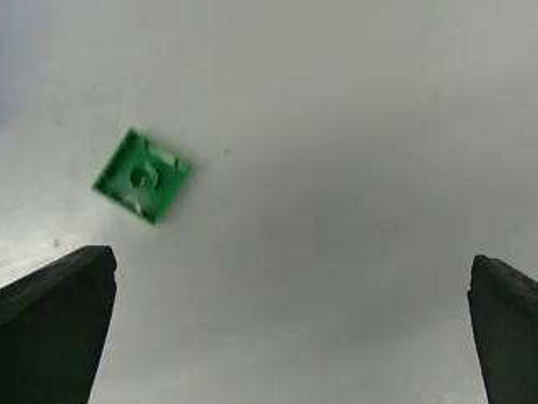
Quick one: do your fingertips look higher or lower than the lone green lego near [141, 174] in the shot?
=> lower
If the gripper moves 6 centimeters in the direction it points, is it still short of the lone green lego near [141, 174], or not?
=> yes
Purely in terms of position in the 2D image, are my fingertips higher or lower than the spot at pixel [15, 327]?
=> higher
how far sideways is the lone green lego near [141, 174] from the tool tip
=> left 7.6 centimeters
